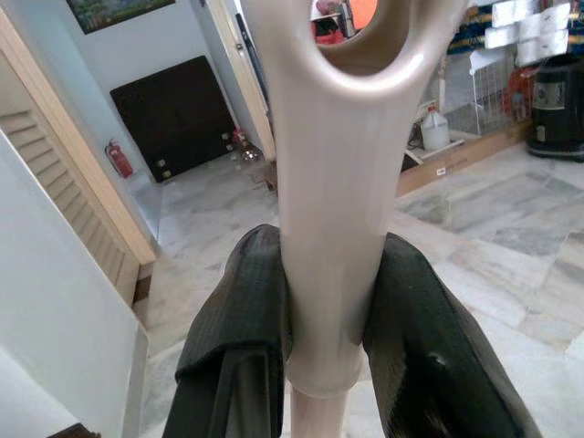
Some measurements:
What's the distance from my viewpoint to point 315,322? Reply in plain English.
The depth is 3.1 inches.
Would point 327,195 be farther from the viewpoint than point 493,318?
No.
Could you tell me how far apart point 327,195 and point 315,322 really are? Reply in plain English.
roughly 1.2 inches
Between point 318,272 and point 549,316, which is nearer the lens? Reply in plain English.
Point 318,272 is in front.
distance camera point 303,310
Reply in plain English.
About 3.0 inches from the camera.
Depth estimate for point 307,326, please. Reply in plain English.
I'd estimate 3.2 inches.
